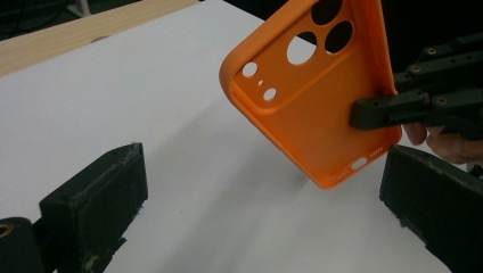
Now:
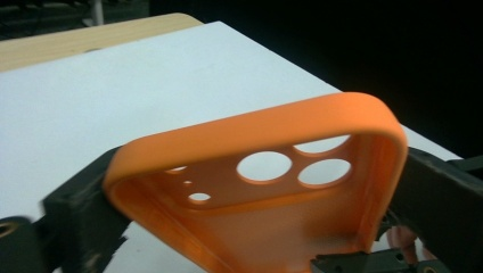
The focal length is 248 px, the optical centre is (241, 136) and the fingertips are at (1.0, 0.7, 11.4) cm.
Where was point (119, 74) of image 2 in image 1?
[131, 59]
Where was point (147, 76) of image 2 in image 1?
[158, 59]
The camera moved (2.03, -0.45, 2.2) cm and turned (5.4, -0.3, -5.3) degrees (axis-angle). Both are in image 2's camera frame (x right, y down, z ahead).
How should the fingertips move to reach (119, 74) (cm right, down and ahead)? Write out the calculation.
Match in image 1: (131, 59)
Lens distortion: small
Without the rotation = (131, 59) rotated by (-5.4, 0.3, 5.3) degrees = (142, 75)
Disparity in x = 142 - 119 = 23 px
Pixels from centre = 142 - 241 = -99 px
Depth = (focal length * move right - pixels from centre * move ahead) / disparity = (248 * 2.03 - (-99) * 2.2) / 23 = (503.44 - (-217.8)) / 23 = 721.24 / 23 = 31.4 cm
Right of the camera ≈ -15.6 cm
Down from the camera ≈ -7.9 cm
From the fingertips = (right, down, depth) - fingertips = (-15.6, -7.9, 31.4) - (1.0, 0.7, 11.4) = (-16.6, -8.6, 20.0) cm
Between the fingers? no
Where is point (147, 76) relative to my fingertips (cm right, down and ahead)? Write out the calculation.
Match in image 1: (158, 59)
Lens distortion: small
Without the rotation = (158, 59) rotated by (-5.4, 0.3, 5.3) degrees = (168, 77)
Disparity in x = 168 - 147 = 21 px
Pixels from centre = 168 - 241 = -73 px
Depth = (focal length * move right - pixels from centre * move ahead) / disparity = (248 * 2.03 - (-73) * 2.2) / 21 = (503.44 - (-160.6)) / 21 = 664.04 / 21 = 31.6 cm
Right of the camera = (x - centre x) * depth / focal length = (147 - 241) * 31.6 / 248 = -12.0 cm
Down from the camera = (y - centre y) * depth / focal length = (76 - 136) * 31.6 / 248 = -7.6 cm
From the fingertips = (right, down, depth) - fingertips = (-12.0, -7.6, 31.6) - (1.0, 0.7, 11.4) = (-13.0, -8.3, 20.2) cm
Between the fingers? no
